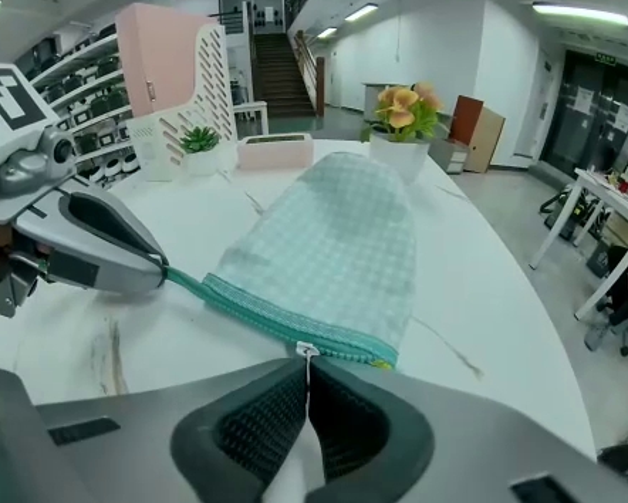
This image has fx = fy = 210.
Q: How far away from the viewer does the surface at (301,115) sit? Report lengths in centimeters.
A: 416.2 centimeters from the camera.
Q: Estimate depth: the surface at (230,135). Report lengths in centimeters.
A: About 50.3 centimeters.
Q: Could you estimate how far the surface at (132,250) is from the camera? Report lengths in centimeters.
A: The depth is 12.0 centimeters.
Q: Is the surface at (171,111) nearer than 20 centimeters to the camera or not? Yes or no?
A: no
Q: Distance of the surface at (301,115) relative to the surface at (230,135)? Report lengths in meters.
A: roughly 4.500 meters
